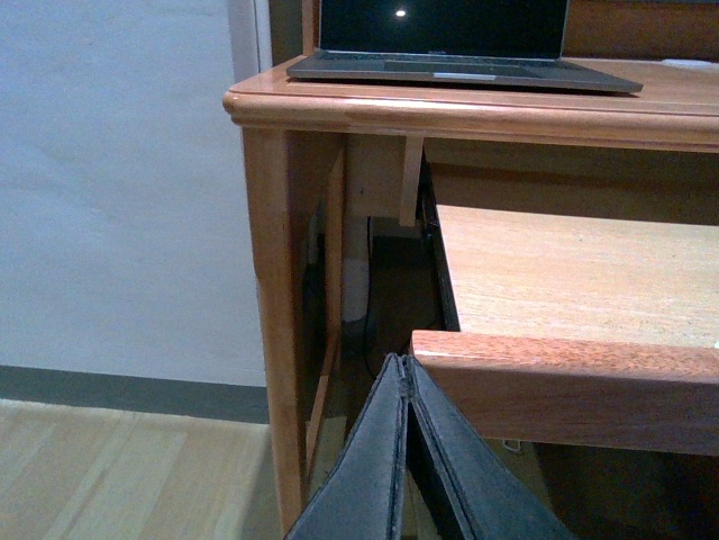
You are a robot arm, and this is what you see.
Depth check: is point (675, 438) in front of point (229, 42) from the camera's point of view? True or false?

true

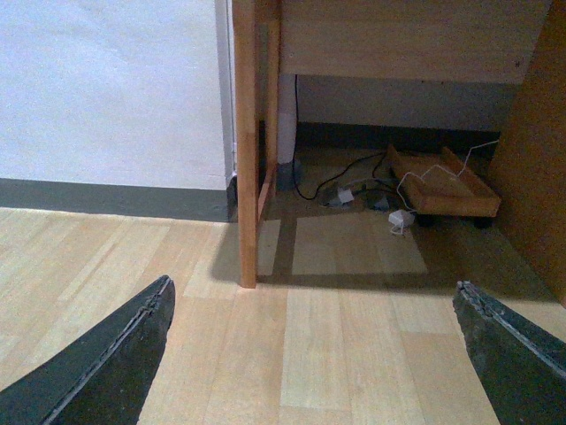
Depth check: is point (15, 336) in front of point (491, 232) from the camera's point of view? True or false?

true

